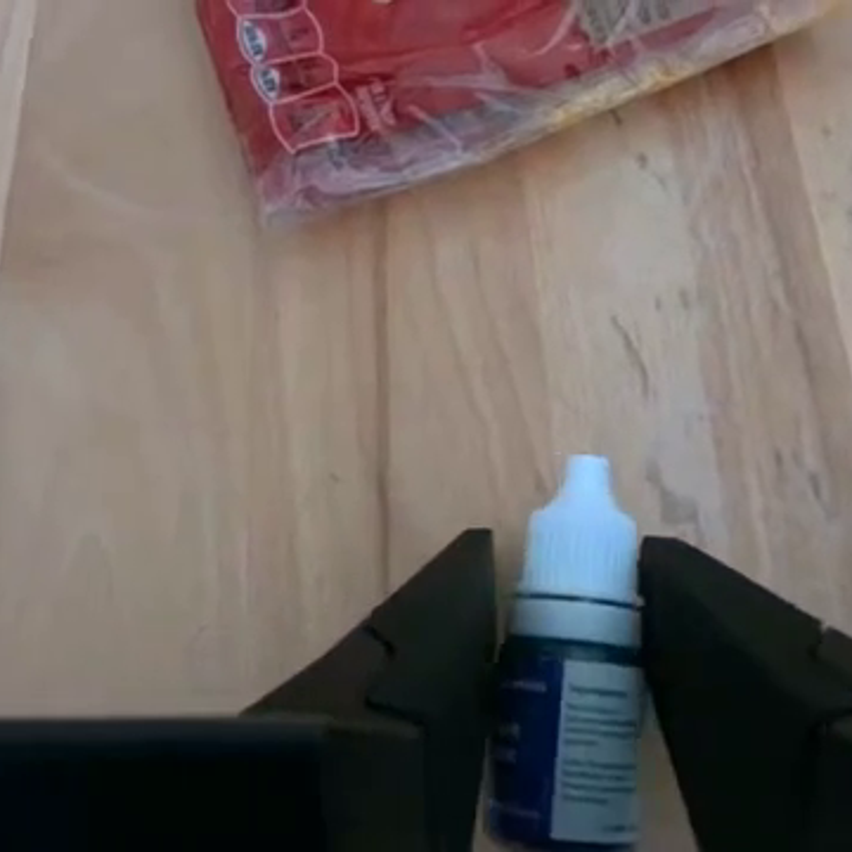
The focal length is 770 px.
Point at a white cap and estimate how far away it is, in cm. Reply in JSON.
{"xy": [583, 531], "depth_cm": 9.1}
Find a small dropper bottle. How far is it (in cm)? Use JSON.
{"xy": [566, 666], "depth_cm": 8.6}
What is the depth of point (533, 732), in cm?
8.4
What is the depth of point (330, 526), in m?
0.10
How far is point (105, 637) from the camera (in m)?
0.10
